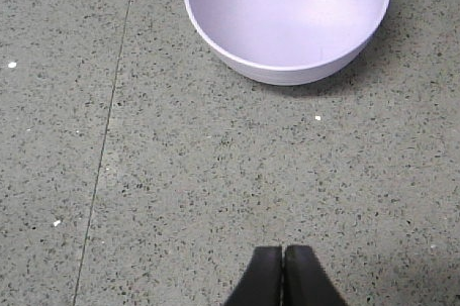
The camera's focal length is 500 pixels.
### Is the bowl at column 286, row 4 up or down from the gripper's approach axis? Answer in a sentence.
For pointing at the bowl at column 286, row 4, the required vertical shift in the gripper's own frame is up.

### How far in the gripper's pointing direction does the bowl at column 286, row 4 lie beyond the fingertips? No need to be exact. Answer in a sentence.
Measured along the approach axis, the fingertips are short of the bowl at column 286, row 4 by 29 cm.

